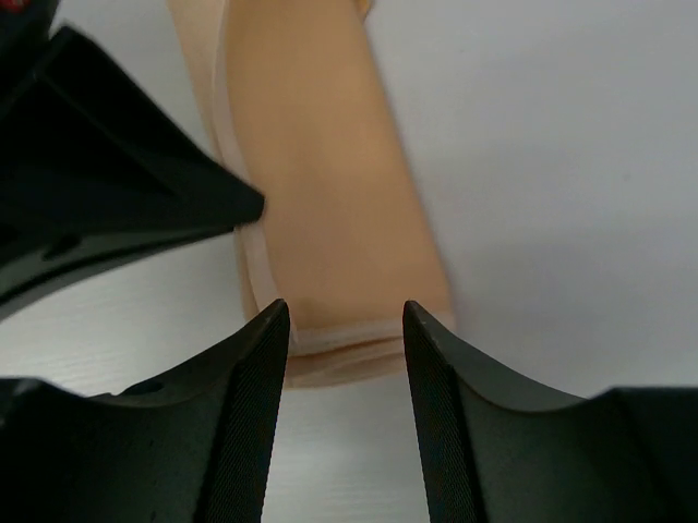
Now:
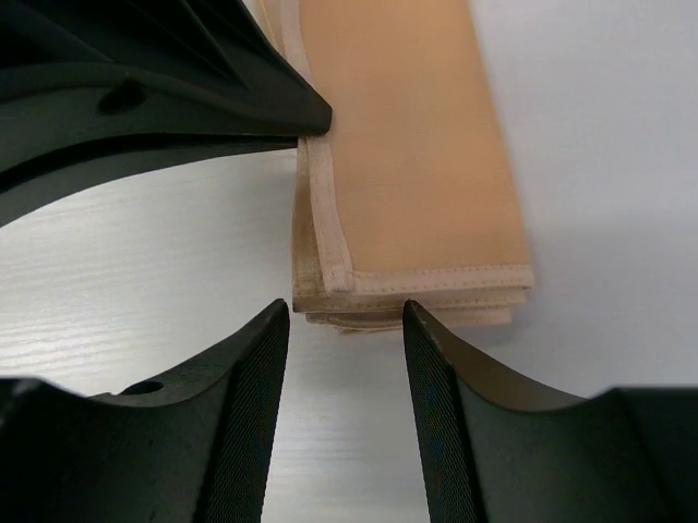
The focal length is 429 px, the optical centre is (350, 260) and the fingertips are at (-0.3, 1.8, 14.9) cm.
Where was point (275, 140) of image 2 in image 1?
[211, 234]
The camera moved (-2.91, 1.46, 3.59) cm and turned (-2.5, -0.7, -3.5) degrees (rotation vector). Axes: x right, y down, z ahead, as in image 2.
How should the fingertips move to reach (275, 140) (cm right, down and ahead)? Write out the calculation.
Same point in image 1: (211, 234)
Lens distortion: small
Without the rotation = (211, 234) rotated by (2.5, 0.7, 3.5) degrees = (219, 207)
Parallax in y = 207 - 140 = 67 px
Pixels from centre = 207 - 260 = -53 px
Depth = (focal length * move down - pixels from centre * move ahead) / parallax = (429 * 1.46 - (-53) * 3.59) / 67 = (626.34 - (-190.27)) / 67 = 816.61 / 67 = 12.2 cm
Right of the camera = (x - centre x) * depth / focal length = (275 - 350) * 12.2 / 429 = -2.1 cm
Down from the camera = (y - centre y) * depth / focal length = (140 - 260) * 12.2 / 429 = -3.4 cm
From the fingertips = (right, down, depth) - fingertips = (-2.1, -3.4, 12.2) - (-0.3, 1.8, 14.9) = (-1.8, -5.2, -2.7) cm
Between the fingers? no
